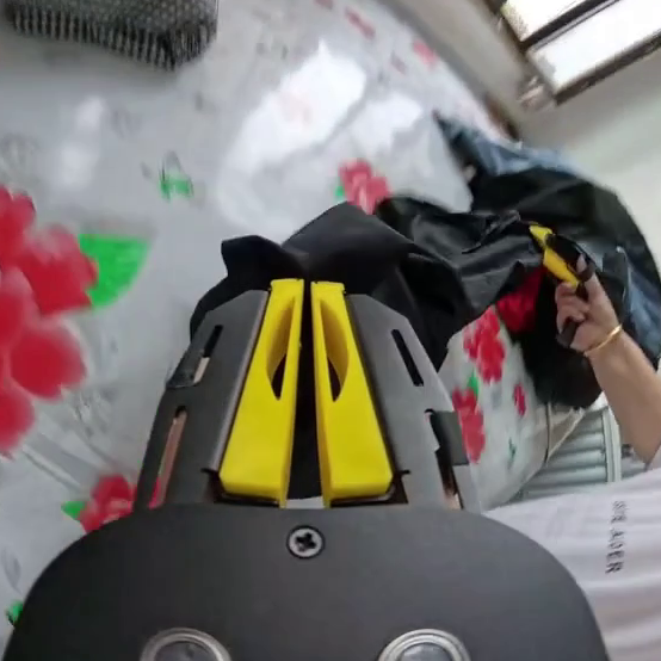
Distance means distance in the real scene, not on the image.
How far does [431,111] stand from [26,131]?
106.5cm

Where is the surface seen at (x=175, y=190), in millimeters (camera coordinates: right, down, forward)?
(-159, -141, 301)

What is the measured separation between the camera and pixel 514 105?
184.0cm

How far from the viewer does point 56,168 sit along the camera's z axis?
0.218 meters

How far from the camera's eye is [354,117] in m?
0.576

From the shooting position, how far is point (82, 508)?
195 mm

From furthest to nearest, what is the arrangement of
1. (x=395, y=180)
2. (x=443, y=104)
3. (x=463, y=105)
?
(x=463, y=105)
(x=443, y=104)
(x=395, y=180)

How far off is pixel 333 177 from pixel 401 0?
159.4 cm

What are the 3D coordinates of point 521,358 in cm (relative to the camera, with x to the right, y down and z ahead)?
(49.2, 8.3, 79.2)

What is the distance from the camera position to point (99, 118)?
25.0cm

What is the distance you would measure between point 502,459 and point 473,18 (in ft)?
6.801

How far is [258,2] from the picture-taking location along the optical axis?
478mm

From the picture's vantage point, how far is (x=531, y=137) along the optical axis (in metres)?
1.981

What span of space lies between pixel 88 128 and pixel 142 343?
0.227 meters

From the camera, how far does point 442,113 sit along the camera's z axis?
890mm

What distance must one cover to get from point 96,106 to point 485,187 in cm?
90.7

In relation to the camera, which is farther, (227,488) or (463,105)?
(463,105)

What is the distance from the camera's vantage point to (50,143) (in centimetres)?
21.4

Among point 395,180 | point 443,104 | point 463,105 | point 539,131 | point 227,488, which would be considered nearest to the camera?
point 227,488

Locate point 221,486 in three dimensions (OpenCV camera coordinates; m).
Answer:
(-0.023, 0.034, 0.066)

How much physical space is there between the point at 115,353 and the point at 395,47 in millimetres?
1307

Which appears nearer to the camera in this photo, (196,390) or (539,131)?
(196,390)
